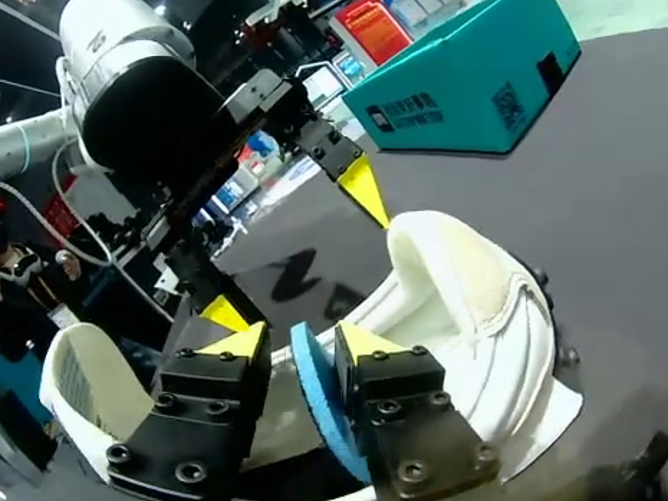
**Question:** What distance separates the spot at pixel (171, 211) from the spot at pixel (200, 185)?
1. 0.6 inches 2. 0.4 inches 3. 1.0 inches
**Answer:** 3

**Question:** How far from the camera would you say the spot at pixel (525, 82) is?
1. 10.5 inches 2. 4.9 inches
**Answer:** 1

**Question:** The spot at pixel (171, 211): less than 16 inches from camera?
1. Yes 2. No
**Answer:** 1

